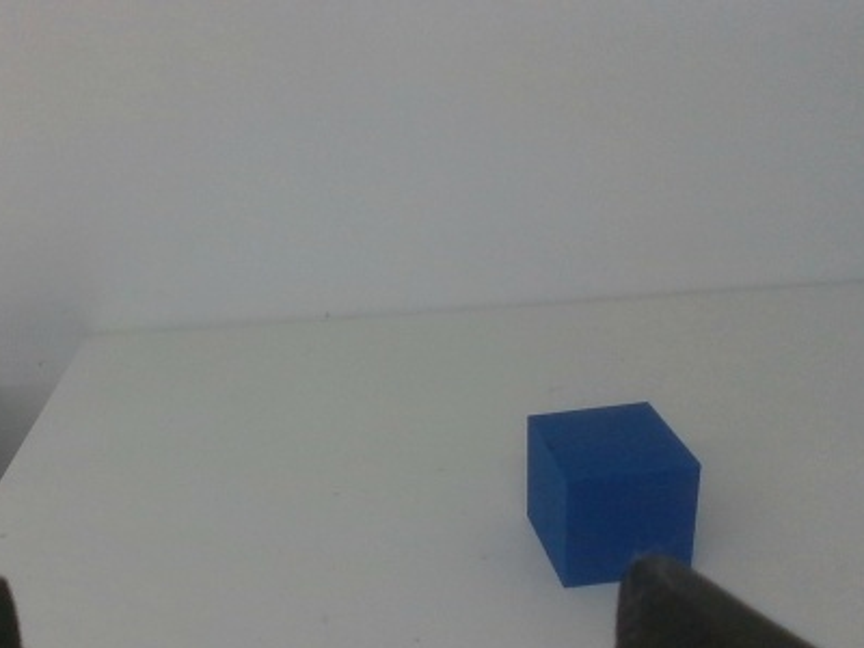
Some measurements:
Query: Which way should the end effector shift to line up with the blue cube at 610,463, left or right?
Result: right
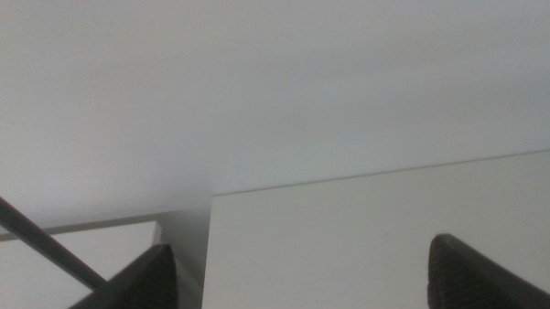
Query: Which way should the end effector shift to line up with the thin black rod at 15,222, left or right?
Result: left
